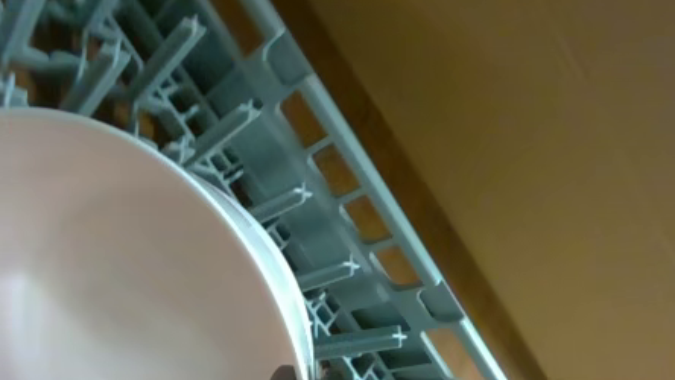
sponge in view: no
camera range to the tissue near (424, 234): tissue not visible
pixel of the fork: not visible
the point at (72, 164) distance to camera: 124 millimeters
camera distance difference the point at (351, 230) vs the white bowl near (46, 318): 181 millimeters
